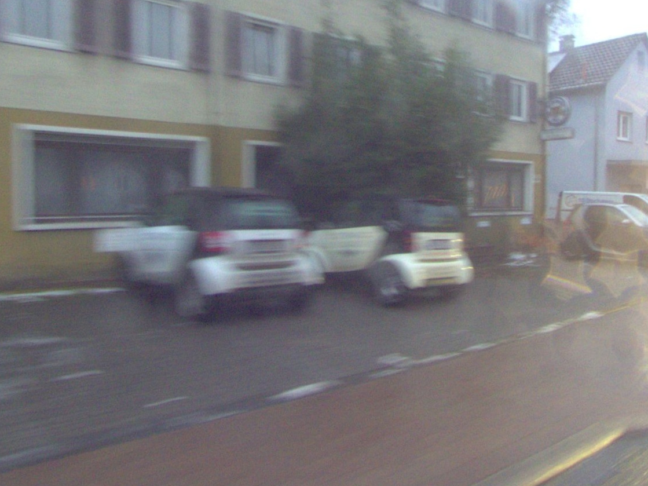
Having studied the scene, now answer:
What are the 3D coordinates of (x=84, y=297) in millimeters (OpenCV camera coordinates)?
(-3346, 729, 8005)

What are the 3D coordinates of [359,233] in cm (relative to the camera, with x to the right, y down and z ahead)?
(54, -15, 862)

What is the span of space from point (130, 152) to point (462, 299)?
6411 millimetres

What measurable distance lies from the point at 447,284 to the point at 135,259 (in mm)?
4399

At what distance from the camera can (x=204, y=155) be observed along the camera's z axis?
10772 mm

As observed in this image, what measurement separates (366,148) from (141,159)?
421cm

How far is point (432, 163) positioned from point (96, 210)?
6.23 metres

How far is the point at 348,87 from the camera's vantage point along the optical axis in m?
10.8

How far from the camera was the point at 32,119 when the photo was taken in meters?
8.84

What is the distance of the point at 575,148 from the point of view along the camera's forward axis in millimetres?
25756

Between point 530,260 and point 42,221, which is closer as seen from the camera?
point 42,221

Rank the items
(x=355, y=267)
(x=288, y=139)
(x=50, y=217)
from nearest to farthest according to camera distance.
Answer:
(x=355, y=267)
(x=50, y=217)
(x=288, y=139)

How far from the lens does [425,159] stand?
11118 mm

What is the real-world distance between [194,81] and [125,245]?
3.96 meters

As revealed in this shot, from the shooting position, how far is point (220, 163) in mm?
10991

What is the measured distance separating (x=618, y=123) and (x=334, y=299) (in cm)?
2161

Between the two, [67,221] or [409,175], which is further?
[409,175]

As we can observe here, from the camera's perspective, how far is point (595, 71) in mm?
25158

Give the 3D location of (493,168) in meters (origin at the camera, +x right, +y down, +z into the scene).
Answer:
(5.07, -2.17, 17.23)

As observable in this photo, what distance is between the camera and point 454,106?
1070 centimetres

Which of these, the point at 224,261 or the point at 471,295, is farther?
the point at 471,295

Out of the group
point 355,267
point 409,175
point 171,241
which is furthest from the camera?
point 409,175

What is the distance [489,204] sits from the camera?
16887 mm
